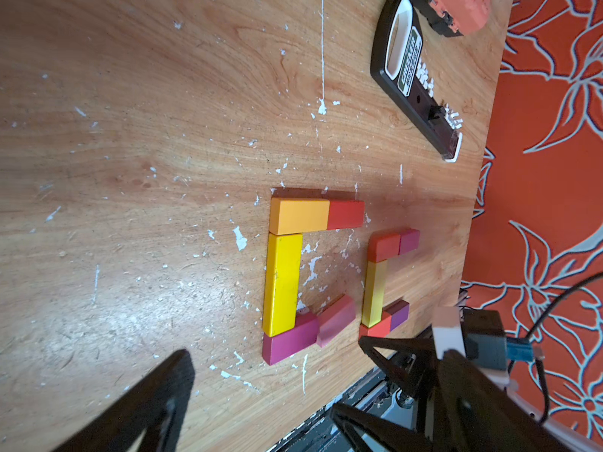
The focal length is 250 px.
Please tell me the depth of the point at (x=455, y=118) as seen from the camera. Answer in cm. 40.3 cm.
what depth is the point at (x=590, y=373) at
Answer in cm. 53.6 cm.
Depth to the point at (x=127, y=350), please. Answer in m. 0.178 m.
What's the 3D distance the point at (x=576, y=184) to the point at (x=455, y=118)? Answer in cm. 38.0 cm.
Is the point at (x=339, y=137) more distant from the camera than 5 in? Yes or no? Yes.
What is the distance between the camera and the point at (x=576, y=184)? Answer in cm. 52.3 cm.
